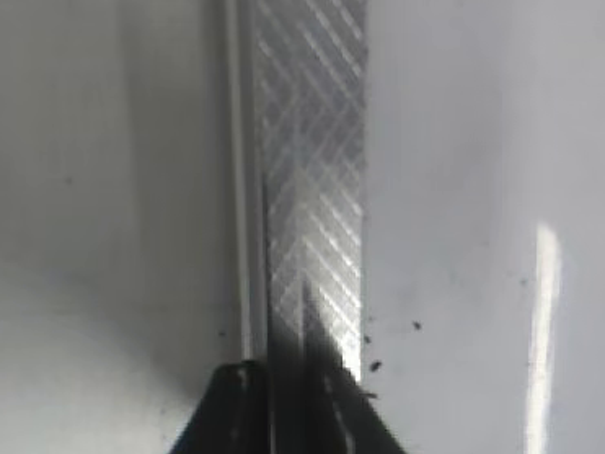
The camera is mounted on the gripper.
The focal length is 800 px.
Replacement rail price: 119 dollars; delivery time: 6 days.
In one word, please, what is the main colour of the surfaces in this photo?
Grey

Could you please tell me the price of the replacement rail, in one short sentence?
The replacement rail costs 119 dollars.

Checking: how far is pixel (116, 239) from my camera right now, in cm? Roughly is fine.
11 centimeters.

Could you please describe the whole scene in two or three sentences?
A blurry close-up shows smooth grey surfaces on either side of a shiny vertical metal strip with a diagonal hatched pattern. Dark shapes rise from the bottom edge near the strip, and a few small dark specks are scattered nearby. A bright white streak runs along the right side.

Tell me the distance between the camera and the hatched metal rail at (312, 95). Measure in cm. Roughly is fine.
10 centimeters.

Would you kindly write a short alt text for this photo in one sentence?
Blurry close-up of a patterned metallic strip between plain grey surfaces, with dark shapes at the bottom.

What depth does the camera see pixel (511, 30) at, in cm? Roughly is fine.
12 centimeters.

